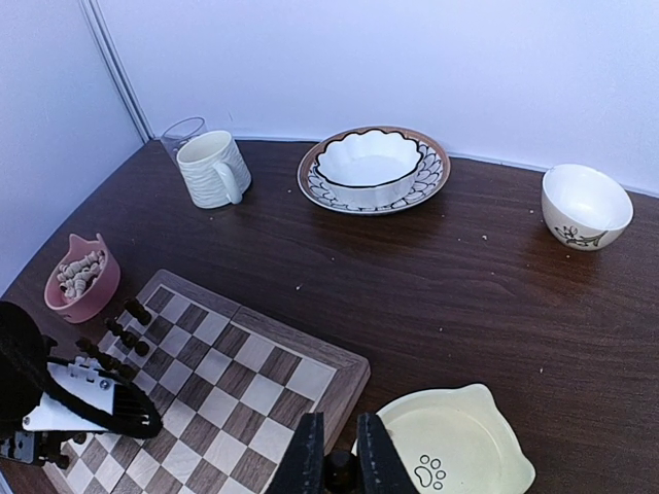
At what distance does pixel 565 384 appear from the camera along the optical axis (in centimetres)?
25.2

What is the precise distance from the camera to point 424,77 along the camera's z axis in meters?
0.47

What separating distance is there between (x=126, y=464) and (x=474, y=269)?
0.41 metres

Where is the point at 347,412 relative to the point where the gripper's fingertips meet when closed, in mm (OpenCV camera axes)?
(9, 85, 175)

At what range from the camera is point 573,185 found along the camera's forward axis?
363mm

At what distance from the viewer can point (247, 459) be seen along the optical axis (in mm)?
237

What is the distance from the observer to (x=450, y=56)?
0.43 meters

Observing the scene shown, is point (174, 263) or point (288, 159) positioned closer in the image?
point (174, 263)

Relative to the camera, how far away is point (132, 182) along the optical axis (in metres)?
0.63

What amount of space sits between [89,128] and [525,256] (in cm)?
89.7

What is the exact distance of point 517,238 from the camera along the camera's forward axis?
0.38 m

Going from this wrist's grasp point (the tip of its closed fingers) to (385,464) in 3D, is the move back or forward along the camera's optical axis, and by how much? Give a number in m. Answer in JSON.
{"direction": "back", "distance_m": 0.027}

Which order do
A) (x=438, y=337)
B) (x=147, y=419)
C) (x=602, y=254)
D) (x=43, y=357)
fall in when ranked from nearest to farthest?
1. (x=43, y=357)
2. (x=147, y=419)
3. (x=438, y=337)
4. (x=602, y=254)

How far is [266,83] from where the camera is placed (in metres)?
0.58

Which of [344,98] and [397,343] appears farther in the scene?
[344,98]

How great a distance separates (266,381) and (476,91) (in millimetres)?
463

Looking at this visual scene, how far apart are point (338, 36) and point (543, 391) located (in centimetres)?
52.9

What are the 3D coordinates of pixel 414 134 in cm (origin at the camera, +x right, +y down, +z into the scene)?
(11.7, -16.1, 48.7)

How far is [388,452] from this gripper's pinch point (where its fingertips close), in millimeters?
25

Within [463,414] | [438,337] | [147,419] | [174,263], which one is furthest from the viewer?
[174,263]

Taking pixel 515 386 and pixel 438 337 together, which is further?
pixel 438 337

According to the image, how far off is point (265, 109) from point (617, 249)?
24.48 inches

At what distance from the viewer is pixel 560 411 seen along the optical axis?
0.780 ft

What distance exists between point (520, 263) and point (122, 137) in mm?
895

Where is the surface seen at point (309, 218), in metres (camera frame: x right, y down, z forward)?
(-0.034, -0.034, 0.461)

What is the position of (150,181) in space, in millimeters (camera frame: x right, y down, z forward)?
(-362, -123, 615)

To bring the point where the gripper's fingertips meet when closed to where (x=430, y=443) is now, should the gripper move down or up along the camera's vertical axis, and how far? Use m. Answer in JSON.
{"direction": "down", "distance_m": 0.103}
